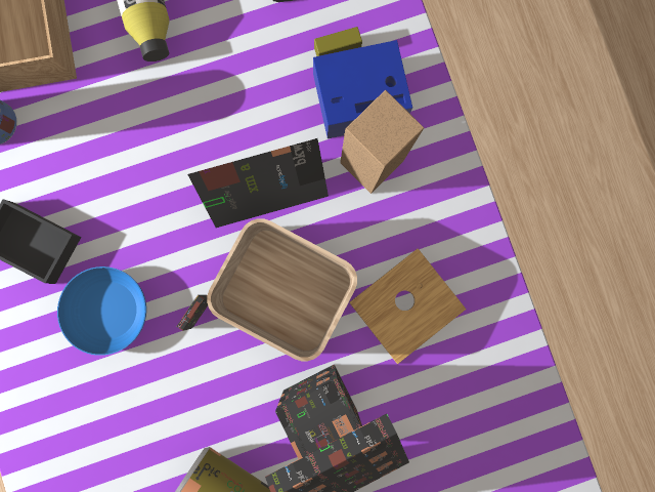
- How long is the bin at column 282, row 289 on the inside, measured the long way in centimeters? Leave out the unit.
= 12.3
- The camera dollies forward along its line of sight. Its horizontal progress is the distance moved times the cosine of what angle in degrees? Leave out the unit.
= 85
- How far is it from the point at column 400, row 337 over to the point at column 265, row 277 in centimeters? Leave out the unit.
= 16.8
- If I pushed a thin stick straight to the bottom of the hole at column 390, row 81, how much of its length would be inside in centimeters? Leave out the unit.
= 2.2
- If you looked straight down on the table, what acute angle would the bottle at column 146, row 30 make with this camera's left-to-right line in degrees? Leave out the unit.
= 74
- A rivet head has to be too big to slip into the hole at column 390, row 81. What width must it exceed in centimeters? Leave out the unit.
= 1.3
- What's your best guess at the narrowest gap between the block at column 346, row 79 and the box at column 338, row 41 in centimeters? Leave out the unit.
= 1.4
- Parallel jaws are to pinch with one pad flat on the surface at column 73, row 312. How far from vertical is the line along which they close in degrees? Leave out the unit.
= 37
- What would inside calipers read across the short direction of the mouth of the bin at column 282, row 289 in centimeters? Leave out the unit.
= 10.4
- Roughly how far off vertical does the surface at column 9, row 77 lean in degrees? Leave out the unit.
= 0
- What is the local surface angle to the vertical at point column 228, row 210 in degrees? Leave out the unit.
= 24
